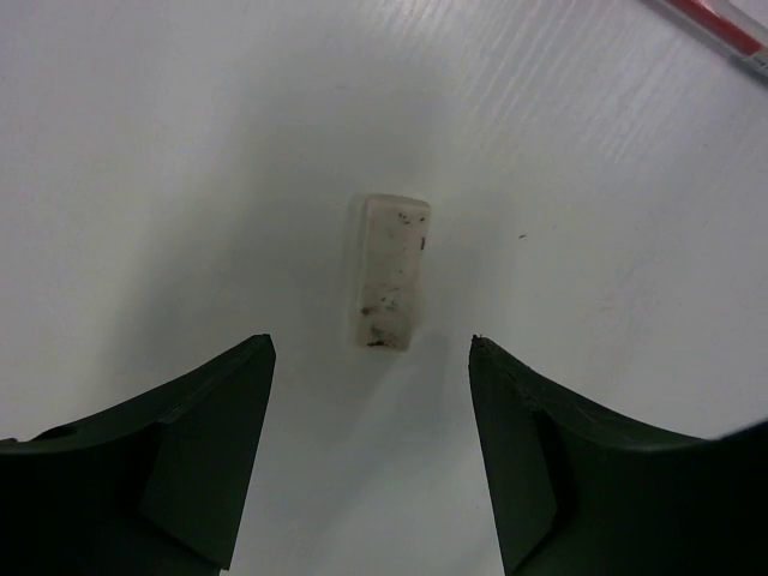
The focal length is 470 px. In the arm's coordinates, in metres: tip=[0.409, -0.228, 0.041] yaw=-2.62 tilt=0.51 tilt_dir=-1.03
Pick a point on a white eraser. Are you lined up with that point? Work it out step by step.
White eraser: pixel (389, 270)
Going straight down, the gripper lands at: (369, 322)
Gap right in the image ≈ 0.006 m
Gap up in the image ≈ 0.019 m
Image right, in the arm's axes = (cos(yaw), sin(yaw)) = (cos(-2.62), sin(-2.62)) = (-0.867, -0.498)
Image up, in the arm's axes = (-sin(yaw), cos(yaw)) = (0.498, -0.867)
Move = gap right * image right + gap up * image up = 0.006 * (-0.867, -0.498) + 0.019 * (0.498, -0.867) = (0.004, -0.019) m
New position = tip + move = (0.409, -0.228) + (0.004, -0.019) = (0.413, -0.247) m
Distance to move = sqrt(0.004^2 + (-0.019)^2) = 0.019 m
Lined up (within 0.02 m)? 0.019 < 0.02, so yes
